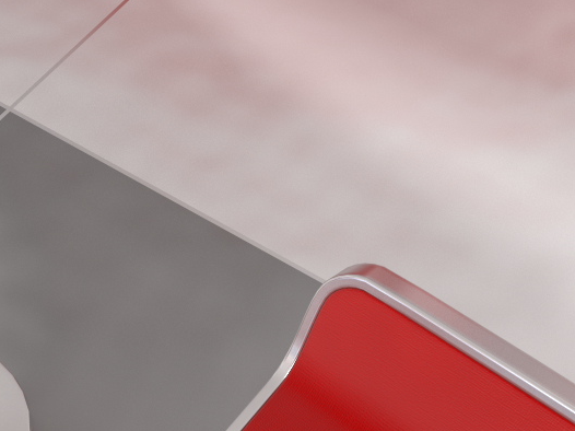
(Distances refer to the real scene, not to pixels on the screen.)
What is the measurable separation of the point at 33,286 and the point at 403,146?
830mm

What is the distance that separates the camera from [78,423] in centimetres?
169

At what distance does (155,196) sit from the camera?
1997 mm

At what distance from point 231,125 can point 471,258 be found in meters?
0.59

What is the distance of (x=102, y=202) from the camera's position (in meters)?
1.98

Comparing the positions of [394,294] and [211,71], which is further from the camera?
[211,71]

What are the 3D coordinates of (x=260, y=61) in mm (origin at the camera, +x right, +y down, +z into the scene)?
(-62, -351, 2232)

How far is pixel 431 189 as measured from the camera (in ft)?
6.66

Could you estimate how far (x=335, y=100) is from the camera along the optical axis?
2.17 meters

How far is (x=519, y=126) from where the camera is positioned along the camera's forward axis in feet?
7.02

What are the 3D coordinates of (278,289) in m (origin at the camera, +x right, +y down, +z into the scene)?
(-0.02, 0.14, 1.87)

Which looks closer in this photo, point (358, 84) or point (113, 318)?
point (113, 318)

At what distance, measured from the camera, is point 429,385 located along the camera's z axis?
876 millimetres

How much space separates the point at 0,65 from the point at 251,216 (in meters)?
0.71

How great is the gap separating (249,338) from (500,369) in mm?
1010

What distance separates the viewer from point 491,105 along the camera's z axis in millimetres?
2173

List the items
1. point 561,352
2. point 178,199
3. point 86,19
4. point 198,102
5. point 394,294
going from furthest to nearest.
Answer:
point 86,19
point 198,102
point 178,199
point 561,352
point 394,294

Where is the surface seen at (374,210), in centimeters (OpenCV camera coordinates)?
(18, -1, 199)

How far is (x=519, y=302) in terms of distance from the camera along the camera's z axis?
6.15ft

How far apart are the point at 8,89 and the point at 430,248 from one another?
100 cm

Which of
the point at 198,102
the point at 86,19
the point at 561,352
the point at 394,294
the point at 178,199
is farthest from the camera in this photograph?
the point at 86,19

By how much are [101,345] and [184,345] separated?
0.51 ft

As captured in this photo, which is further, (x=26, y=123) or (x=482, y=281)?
(x=26, y=123)
